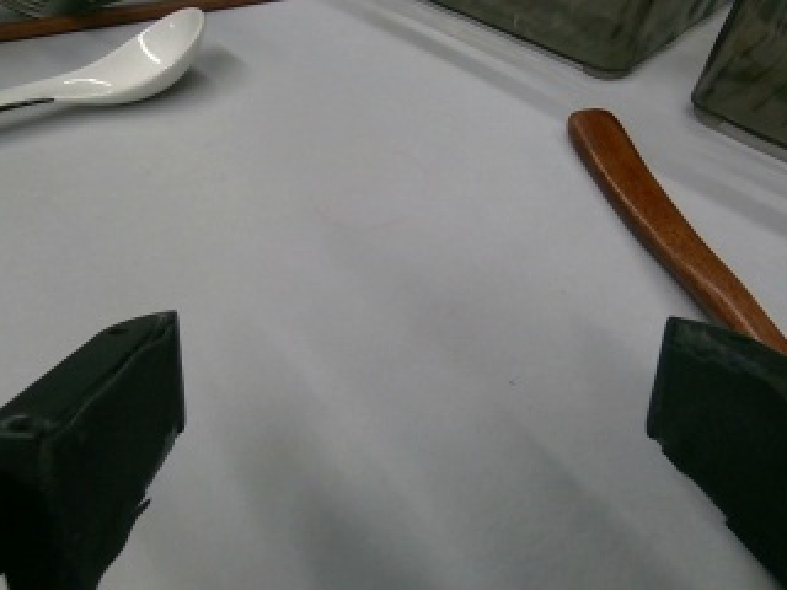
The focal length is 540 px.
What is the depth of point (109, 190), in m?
0.190
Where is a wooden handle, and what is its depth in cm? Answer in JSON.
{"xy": [662, 222], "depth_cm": 14.9}
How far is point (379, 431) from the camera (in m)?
0.126
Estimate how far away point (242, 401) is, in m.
0.135
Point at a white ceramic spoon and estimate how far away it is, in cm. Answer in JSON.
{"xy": [89, 82], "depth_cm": 21.7}
